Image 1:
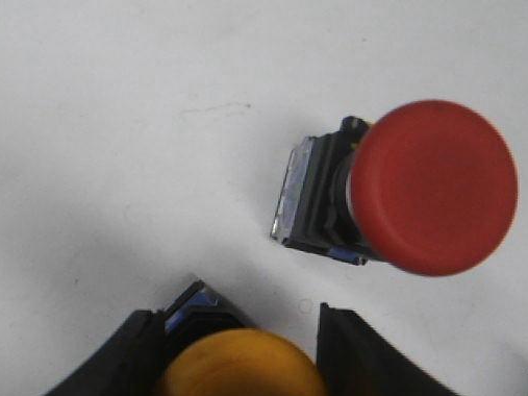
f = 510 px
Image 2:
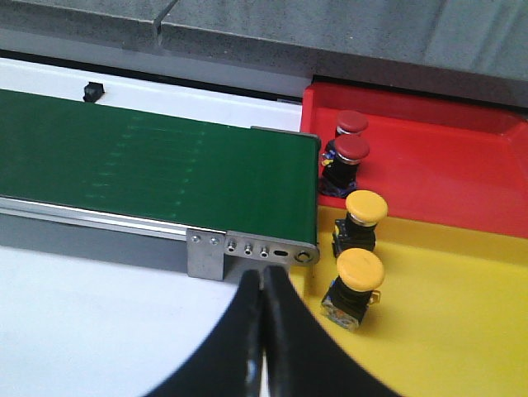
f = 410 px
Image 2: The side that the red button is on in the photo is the right.
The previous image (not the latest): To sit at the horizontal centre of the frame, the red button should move left.
